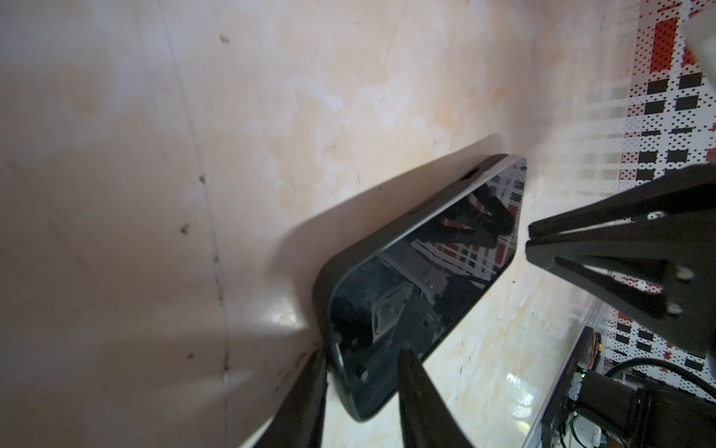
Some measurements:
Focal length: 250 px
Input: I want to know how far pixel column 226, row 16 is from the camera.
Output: Estimated at 6.3 cm.
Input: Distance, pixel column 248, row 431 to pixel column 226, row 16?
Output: Just about 11.6 cm.
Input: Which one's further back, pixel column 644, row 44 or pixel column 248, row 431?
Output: Pixel column 644, row 44 is deeper.
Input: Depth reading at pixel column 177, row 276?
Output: About 6.6 cm from the camera.
